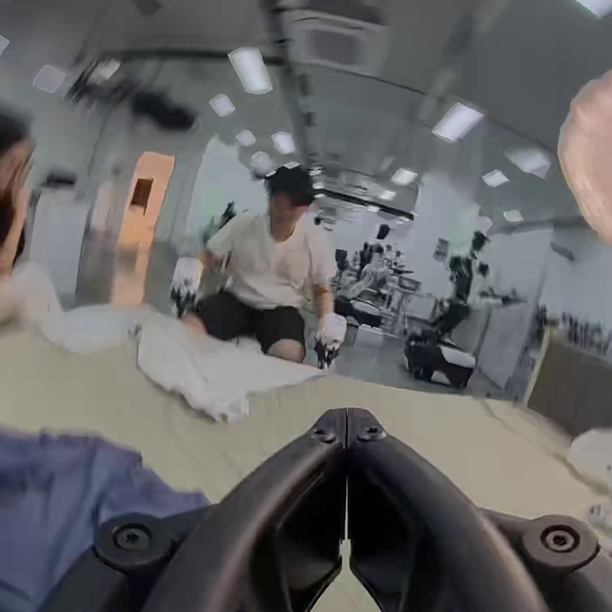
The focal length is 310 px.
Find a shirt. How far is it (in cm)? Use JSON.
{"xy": [269, 272], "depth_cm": 141.6}
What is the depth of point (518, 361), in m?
2.771
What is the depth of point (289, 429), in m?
0.711
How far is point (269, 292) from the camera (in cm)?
140.6
